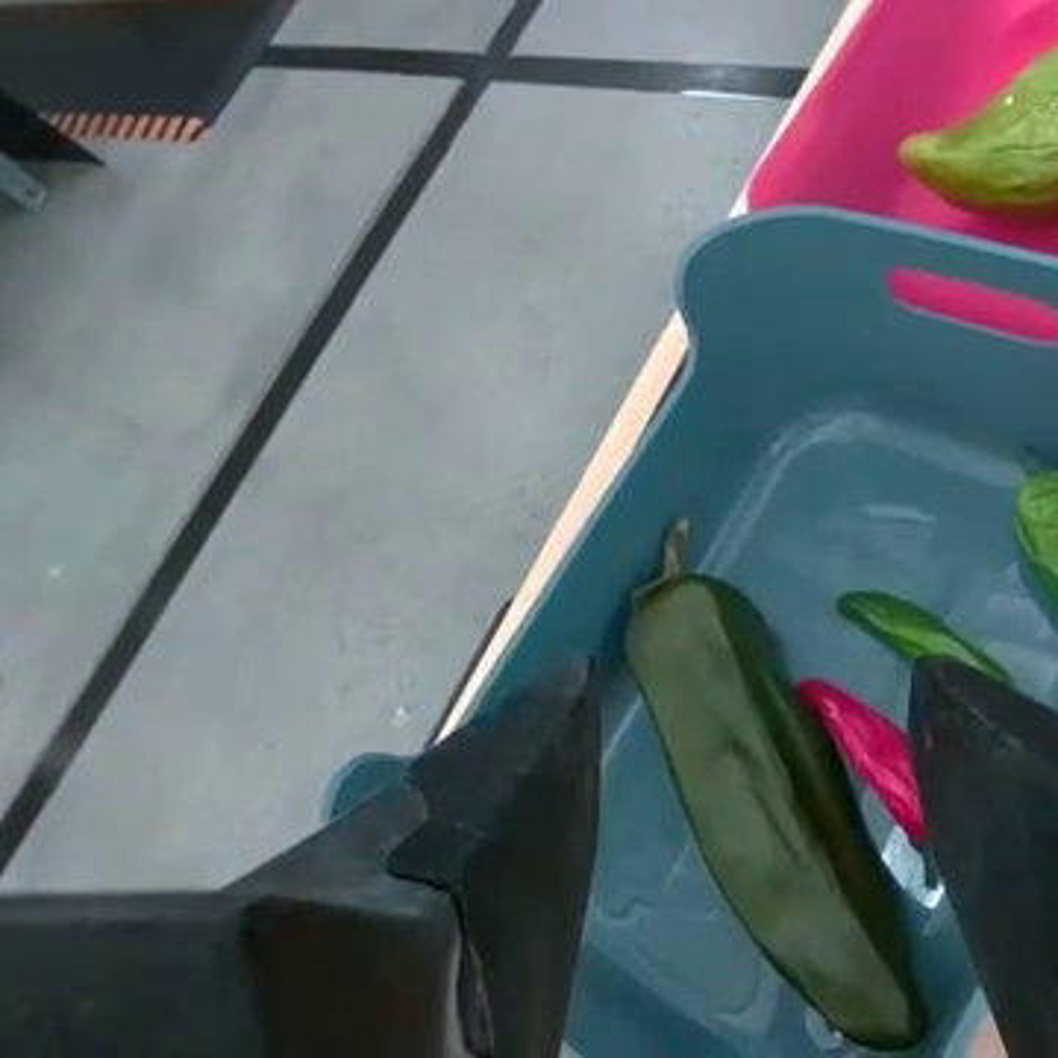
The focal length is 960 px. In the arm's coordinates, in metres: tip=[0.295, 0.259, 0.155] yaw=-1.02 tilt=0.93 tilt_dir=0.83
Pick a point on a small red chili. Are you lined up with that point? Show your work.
Small red chili: at (874, 747)
Going straight down, the gripper lands at: (932, 910)
Error right in the image ≈ -0.009 m
Error up in the image ≈ 0.039 m
Image right, in the arm's axes = (cos(yaw), sin(yaw)) = (cos(-1.02), sin(-1.02)) = (0.523, -0.852)
Image up, in the arm's axes = (-sin(yaw), cos(yaw)) = (0.852, 0.523)
Move = error right · image right + error up · image up = -0.009 · (0.523, -0.852) + 0.039 · (0.852, 0.523) = (0.029, 0.028) m
Target = tip + move = (0.295, 0.259) + (0.029, 0.028) = (0.324, 0.287) m
Length of the move = √(0.029² + 0.028²) = 0.040 m
Lined up (within 0.02 m)? 0.040 ≥ 0.02, so no
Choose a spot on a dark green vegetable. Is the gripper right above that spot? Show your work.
Dark green vegetable: at (765, 794)
Going straight down, the gripper lands at: (932, 910)
Error right in the image ≈ -0.033 m
Error up in the image ≈ 0.025 m
Image right, in the arm's axes = (cos(yaw), sin(yaw)) = (cos(-1.02), sin(-1.02)) = (0.523, -0.852)
Image up, in the arm's axes = (-sin(yaw), cos(yaw)) = (0.852, 0.523)
Move = error right · image right + error up · image up = -0.033 · (0.523, -0.852) + 0.025 · (0.852, 0.523) = (0.004, 0.041) m
Target = tip + move = (0.295, 0.259) + (0.004, 0.041) = (0.299, 0.300) m
Length of the move = √(0.004² + 0.041²) = 0.041 m
Lined up (within 0.02 m)? 0.041 ≥ 0.02, so no
